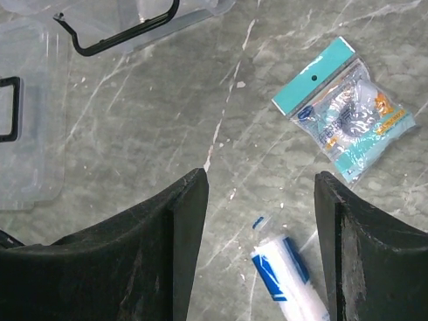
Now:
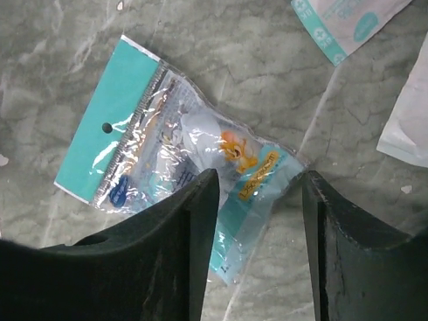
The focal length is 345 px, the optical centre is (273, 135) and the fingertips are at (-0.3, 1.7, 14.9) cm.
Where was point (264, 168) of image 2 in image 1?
[396, 116]
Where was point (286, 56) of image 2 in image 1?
[421, 67]
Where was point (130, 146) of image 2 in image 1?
[321, 90]
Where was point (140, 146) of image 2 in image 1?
[326, 92]
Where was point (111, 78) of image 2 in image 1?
[326, 54]
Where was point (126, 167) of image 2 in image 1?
[314, 101]
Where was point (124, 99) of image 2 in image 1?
[329, 66]
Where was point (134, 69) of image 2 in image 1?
[340, 53]
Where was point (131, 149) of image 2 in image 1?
[321, 92]
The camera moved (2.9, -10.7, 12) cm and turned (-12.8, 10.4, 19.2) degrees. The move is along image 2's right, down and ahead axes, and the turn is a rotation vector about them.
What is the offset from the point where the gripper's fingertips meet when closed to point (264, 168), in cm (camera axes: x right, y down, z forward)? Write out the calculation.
Same point in image 1: (396, 116)
Lens distortion: small
With the camera's turn undone = (396, 116) rotated by (12.8, -10.4, -19.2) degrees = (308, 10)
Disparity in y = 10 - 168 = -158 px
Pixels from centre = 10 - 135 = -125 px
Depth = (focal length * move down - pixels from centre * move ahead) / disparity = (345 * (-10.7) - (-125) * 12) / (-158) = (-3691.5 - (-1500)) / (-158) = -2191.5 / (-158) = 13.9 cm
Right of the camera = (x - centre x) * depth / focal length = (264 - 273) * 13.9 / 345 = -0.4 cm
Down from the camera = (y - centre y) * depth / focal length = (168 - 135) * 13.9 / 345 = 1.3 cm
From the fingertips = (right, down, depth) - fingertips = (-0.4, 1.3, 13.9) - (-0.3, 1.7, 14.9) = (-0.1, -0.4, -1.0) cm
Between the fingers? maybe
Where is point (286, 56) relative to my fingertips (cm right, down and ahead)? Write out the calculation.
Same point in image 1: (421, 67)
Lens distortion: small
With the camera's turn undone = (421, 67) rotated by (12.8, -10.4, -19.2) degrees = (318, -48)
Disparity in y = -48 - 56 = -104 px
Pixels from centre = -48 - 135 = -183 px
Depth = (focal length * move down - pixels from centre * move ahead) / disparity = (345 * (-10.7) - (-183) * 12) / (-104) = (-3691.5 - (-2196)) / (-104) = -1495.5 / (-104) = 14.4 cm
Right of the camera = (x - centre x) * depth / focal length = (286 - 273) * 14.4 / 345 = 0.5 cm
Down from the camera = (y - centre y) * depth / focal length = (56 - 135) * 14.4 / 345 = -3.3 cm
From the fingertips = (right, down, depth) - fingertips = (0.5, -3.3, 14.4) - (-0.3, 1.7, 14.9) = (0.8, -5.0, -0.5) cm
Between the fingers? no
